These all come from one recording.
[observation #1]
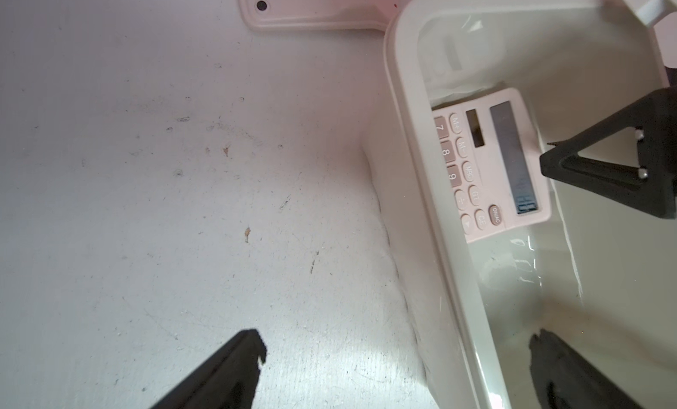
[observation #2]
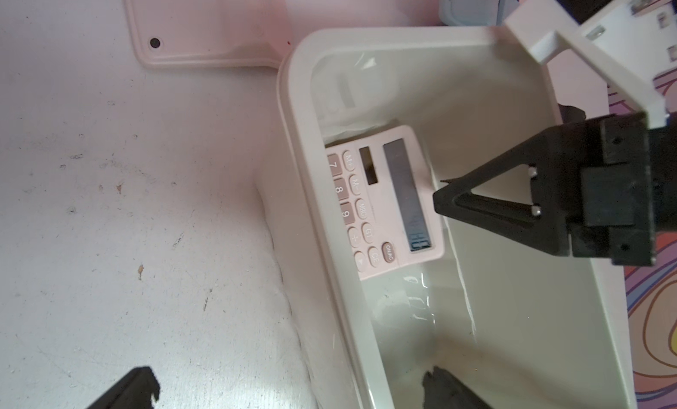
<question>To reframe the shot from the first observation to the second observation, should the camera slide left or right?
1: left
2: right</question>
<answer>2</answer>
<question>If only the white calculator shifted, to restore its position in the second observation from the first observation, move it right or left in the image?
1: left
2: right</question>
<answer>1</answer>
